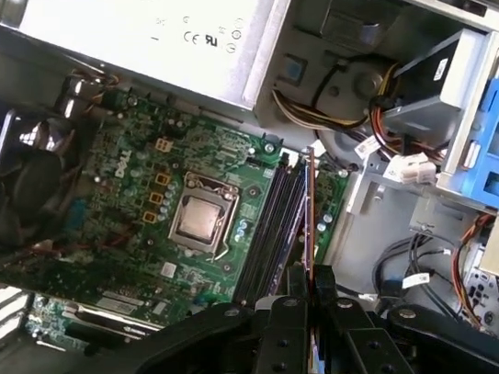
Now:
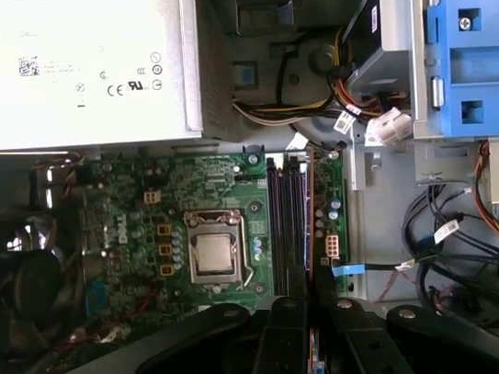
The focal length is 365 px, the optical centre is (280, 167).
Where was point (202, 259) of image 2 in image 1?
[186, 220]
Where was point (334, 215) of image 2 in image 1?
[322, 228]
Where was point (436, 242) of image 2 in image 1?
[404, 287]
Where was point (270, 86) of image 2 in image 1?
[310, 89]
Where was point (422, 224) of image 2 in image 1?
[394, 266]
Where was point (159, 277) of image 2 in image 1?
[139, 221]
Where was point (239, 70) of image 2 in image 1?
[288, 62]
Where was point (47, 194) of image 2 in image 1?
[69, 103]
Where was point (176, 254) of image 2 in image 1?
[165, 206]
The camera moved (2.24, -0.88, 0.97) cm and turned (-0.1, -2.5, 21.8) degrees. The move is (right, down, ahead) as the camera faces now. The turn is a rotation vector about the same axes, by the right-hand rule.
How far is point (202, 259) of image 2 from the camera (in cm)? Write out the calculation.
Match in image 1: (186, 220)
Lens distortion: small
Without the rotation = (186, 220) rotated by (0.1, 2.5, -21.8) degrees = (228, 247)
Shift in x = 228 − 202 = 26 px
Pixels from centre = 228 − 280 = -52 px
Depth = (focal length × move right − pixels from centre × move ahead) / shift = (365 × 2.24 − (-52) × 0.97) / 26 = (817.6 − (-50.44)) / 26 = 868.04 / 26 = 33.4 cm
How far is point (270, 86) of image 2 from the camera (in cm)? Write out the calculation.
Match in image 1: (310, 89)
Lens distortion: small
Without the rotation = (310, 89) rotated by (0.1, 2.5, -21.8) degrees = (294, 80)
Shift in x = 294 − 270 = 24 px
Pixels from centre = 294 − 280 = 14 px
Depth = (focal length × move right − pixels from centre × move ahead) / shift = (365 × 2.24 − 14 × 0.97) / 24 = (817.6 − 13.58) / 24 = 804.02 / 24 = 33.5 cm
